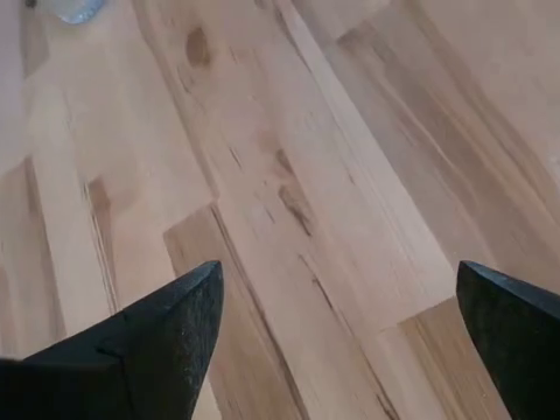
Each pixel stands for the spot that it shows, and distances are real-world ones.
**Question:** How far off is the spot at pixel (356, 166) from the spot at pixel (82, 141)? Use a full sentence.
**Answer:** The estimated distance from the spot at pixel (356, 166) to the spot at pixel (82, 141) is 0.201 meters.

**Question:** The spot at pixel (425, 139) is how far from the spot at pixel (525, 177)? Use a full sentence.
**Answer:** The distance separating the spot at pixel (525, 177) and the spot at pixel (425, 139) is roughly 0.045 meters.

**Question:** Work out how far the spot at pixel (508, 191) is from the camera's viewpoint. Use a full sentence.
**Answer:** The estimated depth of the spot at pixel (508, 191) from the camera is 0.152 meters.

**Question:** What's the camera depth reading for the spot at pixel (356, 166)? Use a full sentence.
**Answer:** The distance from the camera to the spot at pixel (356, 166) comes out to 0.184 meters.

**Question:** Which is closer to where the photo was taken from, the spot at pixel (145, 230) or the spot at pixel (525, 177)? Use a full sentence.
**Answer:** Of the two, the spot at pixel (145, 230) and the spot at pixel (525, 177), the one nearest the camera is the spot at pixel (525, 177).

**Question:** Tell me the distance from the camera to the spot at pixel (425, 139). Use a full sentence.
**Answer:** The camera depth at the spot at pixel (425, 139) is 0.171 meters.

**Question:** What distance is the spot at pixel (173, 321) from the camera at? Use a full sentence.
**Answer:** Along the camera's viewing axis, the spot at pixel (173, 321) is 0.075 meters out.

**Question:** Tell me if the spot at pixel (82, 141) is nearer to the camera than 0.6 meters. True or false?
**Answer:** true

